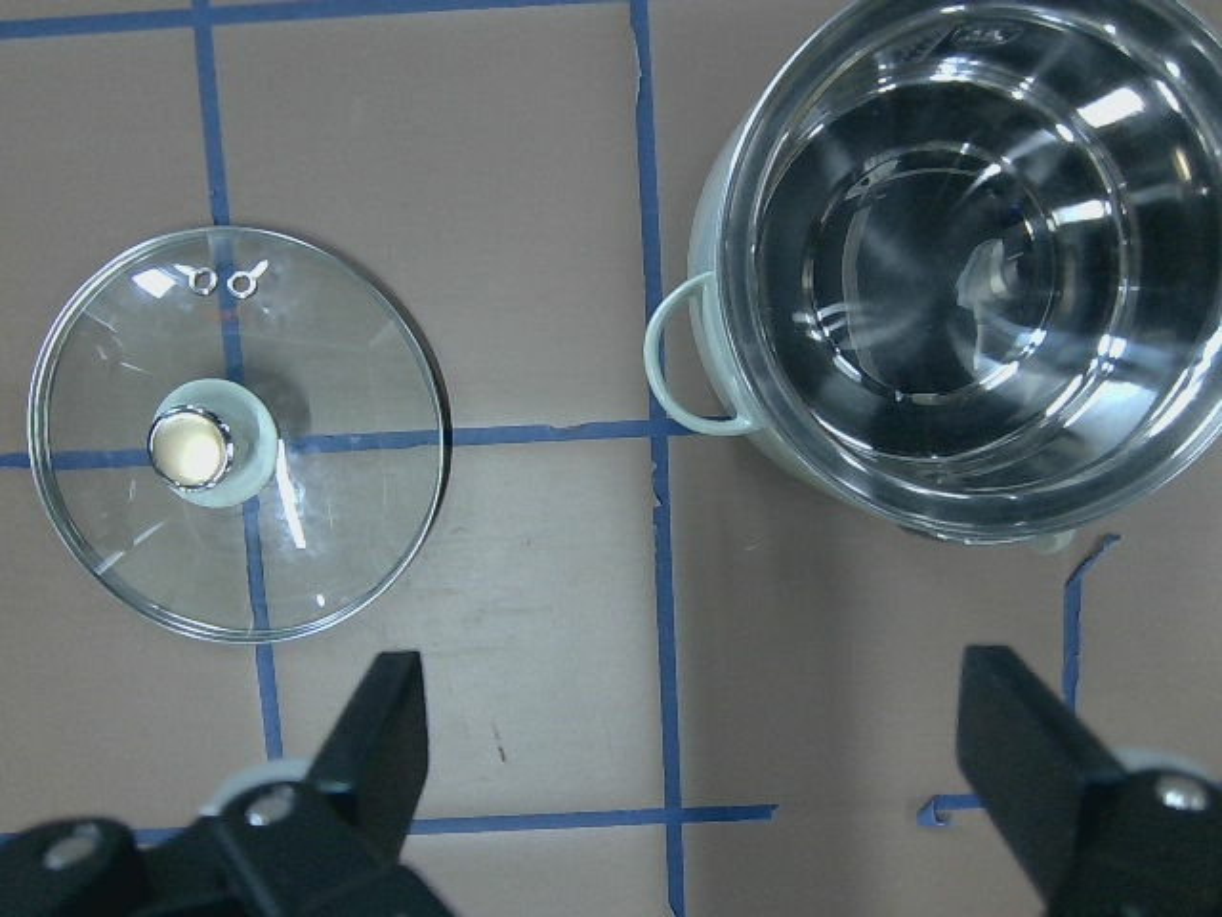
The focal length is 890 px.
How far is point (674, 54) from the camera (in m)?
0.48
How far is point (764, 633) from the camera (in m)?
0.53
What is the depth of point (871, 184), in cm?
44.9
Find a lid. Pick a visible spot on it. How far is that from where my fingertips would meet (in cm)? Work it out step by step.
Where the fingertips would meet: at (691, 672), depth ≈ 15.9 cm
Lid: at (239, 415), depth ≈ 46.5 cm
Ahead = object depth - fingertip depth = 46.5 - 15.9 = 30.6 cm
Right of the fingertips ≈ -21.3 cm
Down from the fingertips ≈ -5.9 cm
Distance = sqrt(ahead^2 + right^2 + down^2) = sqrt(30.6^2 + (-21.3)^2 + (-5.9)^2) = 37.7 cm
